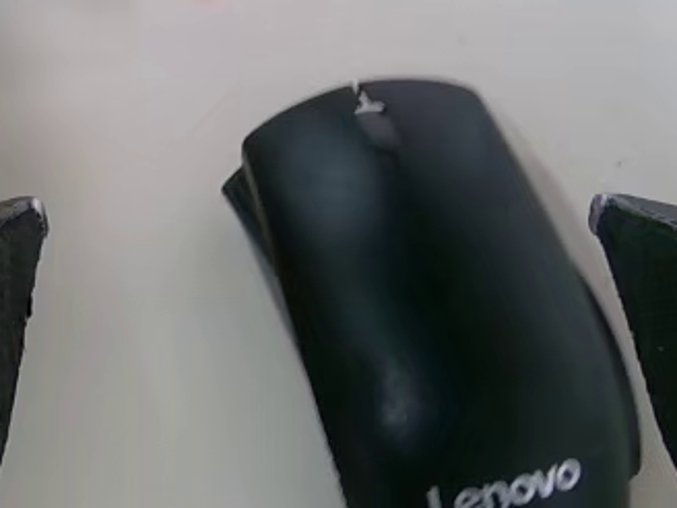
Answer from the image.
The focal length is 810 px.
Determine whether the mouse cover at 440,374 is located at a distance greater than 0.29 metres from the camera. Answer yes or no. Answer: No.
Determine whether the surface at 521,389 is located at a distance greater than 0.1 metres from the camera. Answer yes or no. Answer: Yes.
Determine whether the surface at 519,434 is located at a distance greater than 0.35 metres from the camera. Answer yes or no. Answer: No.
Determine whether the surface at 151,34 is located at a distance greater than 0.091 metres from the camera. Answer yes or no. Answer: Yes.
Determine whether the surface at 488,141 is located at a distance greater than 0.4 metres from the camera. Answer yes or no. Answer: No.
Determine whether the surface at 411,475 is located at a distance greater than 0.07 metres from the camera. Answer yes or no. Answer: Yes.
